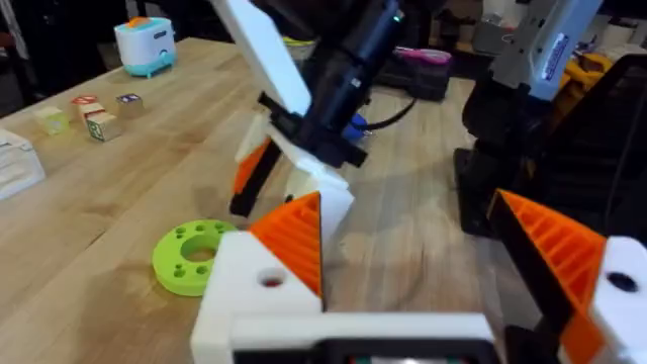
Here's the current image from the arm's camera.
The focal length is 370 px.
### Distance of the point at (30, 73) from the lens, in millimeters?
around 2315 millimeters

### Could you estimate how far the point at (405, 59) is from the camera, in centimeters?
around 78.3 centimeters

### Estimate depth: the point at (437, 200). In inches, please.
around 19.2 inches

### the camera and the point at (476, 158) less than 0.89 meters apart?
yes

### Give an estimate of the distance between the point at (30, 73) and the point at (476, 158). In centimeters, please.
around 282.0 centimeters

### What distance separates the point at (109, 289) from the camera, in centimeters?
around 33.5 centimeters

